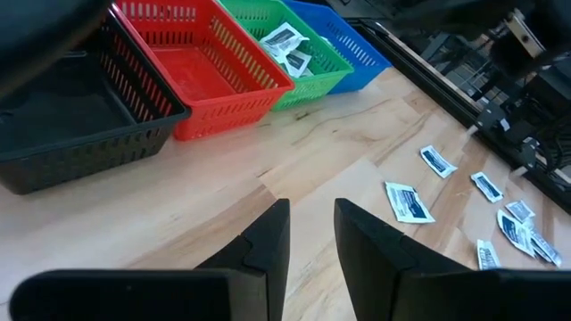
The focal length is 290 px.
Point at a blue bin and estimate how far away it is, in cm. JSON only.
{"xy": [319, 17], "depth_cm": 46.1}
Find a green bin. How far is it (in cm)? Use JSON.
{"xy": [260, 16], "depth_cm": 37.9}
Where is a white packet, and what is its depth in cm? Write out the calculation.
Position in the image: (409, 209)
Endpoints: (391, 182), (418, 223)
Size in the image = sqrt((418 - 391)^2 + (223 - 182)^2) = 49 px
Physical size ≈ 5.2 cm
Depth = focal length * physical size / size in the image = 290 * 5.2 / 49 = 30.8 cm
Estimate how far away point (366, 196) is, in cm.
30.0
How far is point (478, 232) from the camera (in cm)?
34.6
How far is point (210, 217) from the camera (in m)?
0.212
